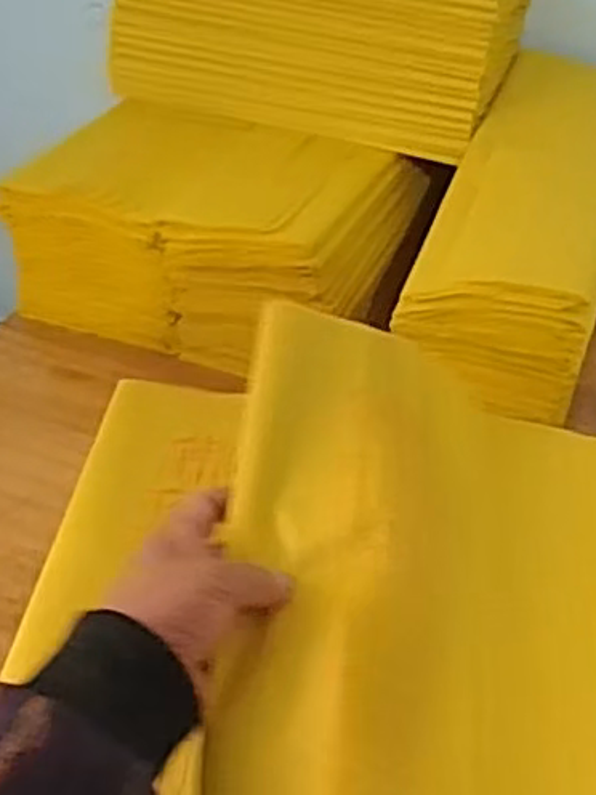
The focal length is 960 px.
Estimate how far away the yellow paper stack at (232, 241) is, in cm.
75.1
